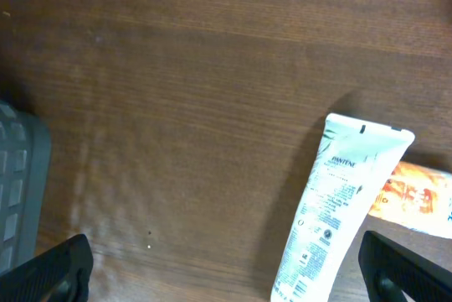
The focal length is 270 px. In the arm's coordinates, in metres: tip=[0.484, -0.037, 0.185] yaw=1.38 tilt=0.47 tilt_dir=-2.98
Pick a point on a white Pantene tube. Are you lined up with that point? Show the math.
White Pantene tube: at (363, 146)
Where the gripper would land: (257, 180)
Gap right in the picture: about 0.092 m
Gap up in the picture: about 0.037 m
Picture right, in the arm's axes = (cos(yaw), sin(yaw)) = (cos(1.38), sin(1.38)) = (0.190, 0.982)
Picture up, in the arm's axes = (-sin(yaw), cos(yaw)) = (-0.982, 0.190)
Move = gap right * picture right + gap up * picture up = 0.092 * (0.190, 0.982) + 0.037 * (-0.982, 0.190) = (-0.019, 0.097) m
Target = tip + move = (0.484, -0.037) + (-0.019, 0.097) = (0.465, 0.060) m
Distance to move = sqrt((-0.019)^2 + 0.097^2) = 0.099 m
Lined up (within 0.02 m)? 0.099 >= 0.02, so no
